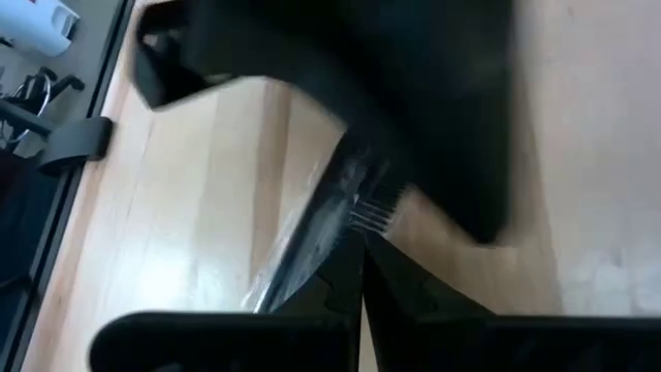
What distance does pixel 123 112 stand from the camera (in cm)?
19.2

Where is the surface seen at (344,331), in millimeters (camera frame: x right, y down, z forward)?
(1, 15, 35)

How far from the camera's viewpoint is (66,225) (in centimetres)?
18.1

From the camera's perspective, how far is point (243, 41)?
0.072 meters

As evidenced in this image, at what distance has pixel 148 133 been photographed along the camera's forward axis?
0.176m

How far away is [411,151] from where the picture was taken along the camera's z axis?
7.3 centimetres

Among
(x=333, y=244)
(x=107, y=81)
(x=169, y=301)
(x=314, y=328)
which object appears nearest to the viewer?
(x=314, y=328)

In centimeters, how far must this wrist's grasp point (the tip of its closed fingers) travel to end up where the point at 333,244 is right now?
1.0

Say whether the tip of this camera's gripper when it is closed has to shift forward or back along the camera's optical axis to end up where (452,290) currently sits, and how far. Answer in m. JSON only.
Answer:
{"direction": "back", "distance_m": 0.043}

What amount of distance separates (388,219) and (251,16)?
0.069m

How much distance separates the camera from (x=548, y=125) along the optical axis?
9.8 centimetres

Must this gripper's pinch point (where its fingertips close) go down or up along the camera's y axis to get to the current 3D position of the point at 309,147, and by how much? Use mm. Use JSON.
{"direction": "up", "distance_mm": 34}

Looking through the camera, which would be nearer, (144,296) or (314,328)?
(314,328)

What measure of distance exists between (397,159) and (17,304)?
219mm

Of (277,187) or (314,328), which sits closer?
(314,328)

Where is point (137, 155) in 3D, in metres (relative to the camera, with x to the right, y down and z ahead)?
(-0.100, -0.016, 0.174)

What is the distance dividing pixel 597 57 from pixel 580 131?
25mm

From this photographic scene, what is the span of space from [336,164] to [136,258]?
0.337 ft

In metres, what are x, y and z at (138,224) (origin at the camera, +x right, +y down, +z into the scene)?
(-0.090, 0.018, 0.158)

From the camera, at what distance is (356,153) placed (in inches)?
4.68

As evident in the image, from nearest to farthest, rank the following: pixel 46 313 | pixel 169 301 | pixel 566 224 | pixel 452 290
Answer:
pixel 452 290
pixel 566 224
pixel 169 301
pixel 46 313

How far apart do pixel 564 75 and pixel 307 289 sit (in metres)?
0.099

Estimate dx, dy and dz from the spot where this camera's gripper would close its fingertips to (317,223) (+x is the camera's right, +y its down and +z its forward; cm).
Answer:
(-1.5, -0.6, 0.8)

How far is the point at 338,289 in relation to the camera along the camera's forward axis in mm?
66

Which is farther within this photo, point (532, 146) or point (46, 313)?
point (46, 313)

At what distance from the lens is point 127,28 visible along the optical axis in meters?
0.219
